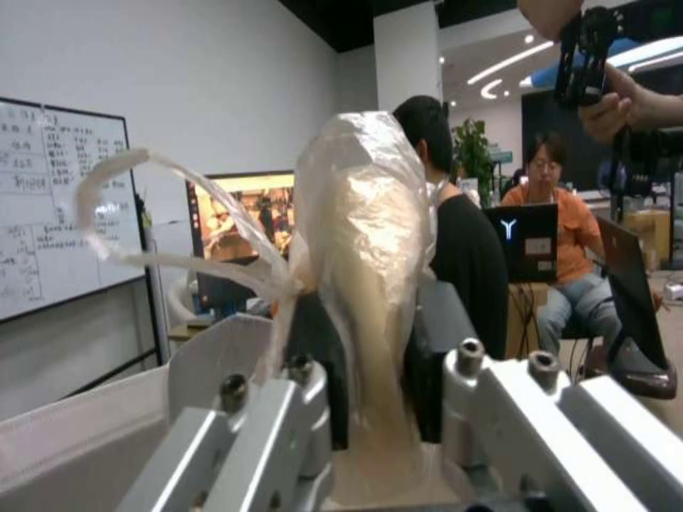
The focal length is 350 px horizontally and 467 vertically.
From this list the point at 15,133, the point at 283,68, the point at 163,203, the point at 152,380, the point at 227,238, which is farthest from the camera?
the point at 283,68

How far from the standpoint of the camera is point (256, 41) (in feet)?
13.11

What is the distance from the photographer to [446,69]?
575.8 centimetres

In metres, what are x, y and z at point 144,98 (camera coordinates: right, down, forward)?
(-1.529, -0.937, 2.631)

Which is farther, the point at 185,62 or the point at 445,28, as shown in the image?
the point at 445,28

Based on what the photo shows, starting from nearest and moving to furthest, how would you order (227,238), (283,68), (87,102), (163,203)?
(227,238)
(87,102)
(163,203)
(283,68)

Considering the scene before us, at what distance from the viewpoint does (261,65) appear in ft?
13.36

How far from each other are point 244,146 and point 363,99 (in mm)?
2640

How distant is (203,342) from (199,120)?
326.1cm

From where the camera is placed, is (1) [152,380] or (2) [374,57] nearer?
(1) [152,380]

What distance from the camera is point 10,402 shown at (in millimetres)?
1928

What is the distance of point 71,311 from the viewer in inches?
87.38

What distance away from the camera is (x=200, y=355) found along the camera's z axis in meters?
0.30

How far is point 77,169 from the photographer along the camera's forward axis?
2095mm

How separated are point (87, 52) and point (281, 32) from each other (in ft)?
8.94

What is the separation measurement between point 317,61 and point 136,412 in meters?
5.80

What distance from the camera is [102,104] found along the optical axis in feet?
7.67

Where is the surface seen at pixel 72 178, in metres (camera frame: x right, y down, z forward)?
(-1.636, -0.375, 2.065)

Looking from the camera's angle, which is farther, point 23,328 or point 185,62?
point 185,62

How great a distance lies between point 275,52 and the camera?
437.4 cm

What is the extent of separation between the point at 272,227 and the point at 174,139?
203.8 centimetres

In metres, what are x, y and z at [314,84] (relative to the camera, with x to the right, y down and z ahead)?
(-0.440, -2.055, 5.353)

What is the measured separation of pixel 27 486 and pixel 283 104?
15.344ft
